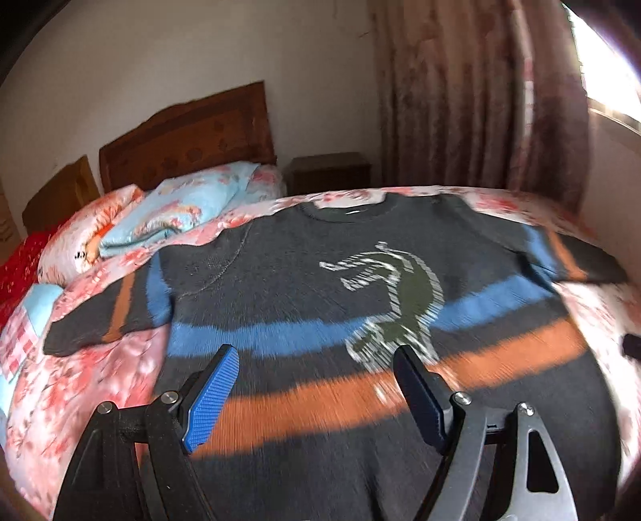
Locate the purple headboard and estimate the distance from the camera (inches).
I can't tell, because I don't see any purple headboard.
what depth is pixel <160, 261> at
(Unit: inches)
Roughly 11.4 in.
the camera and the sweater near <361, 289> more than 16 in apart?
no
